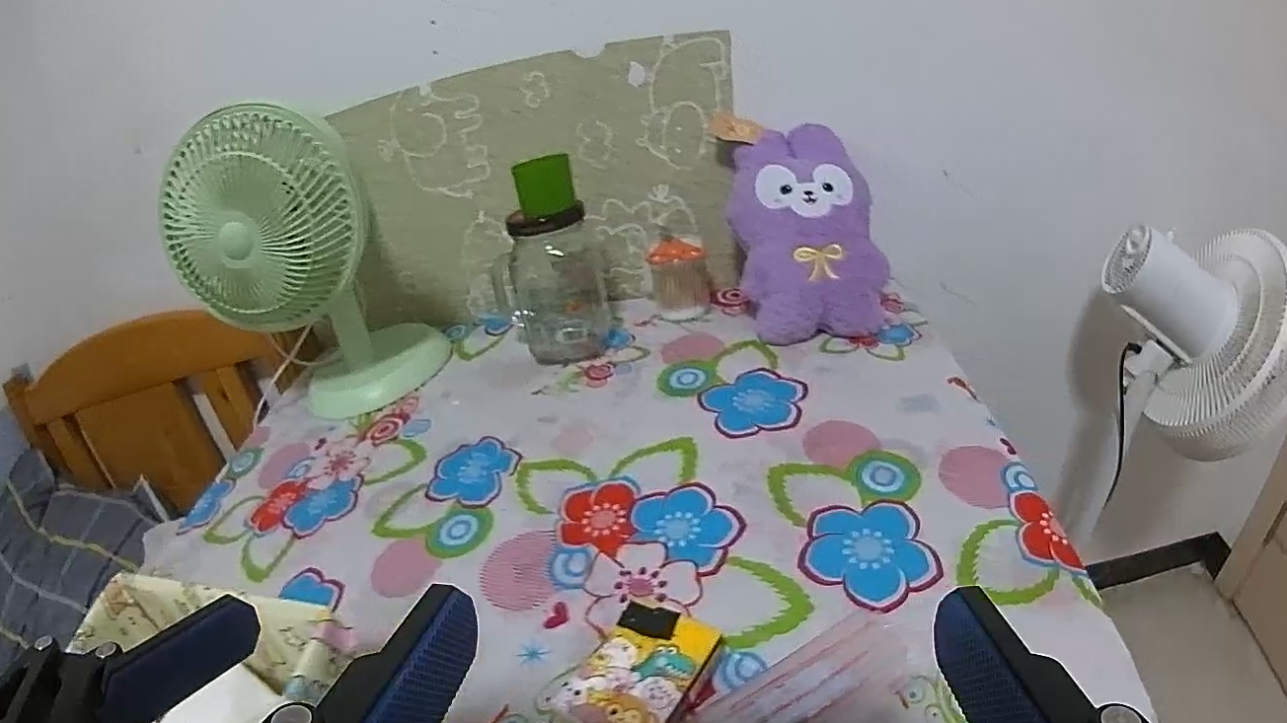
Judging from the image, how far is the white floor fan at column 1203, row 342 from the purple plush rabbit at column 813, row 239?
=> 45.5 centimeters
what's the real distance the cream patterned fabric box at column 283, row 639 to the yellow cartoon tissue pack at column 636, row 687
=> 16.3 centimeters
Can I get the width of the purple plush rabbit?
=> 12.1 centimeters
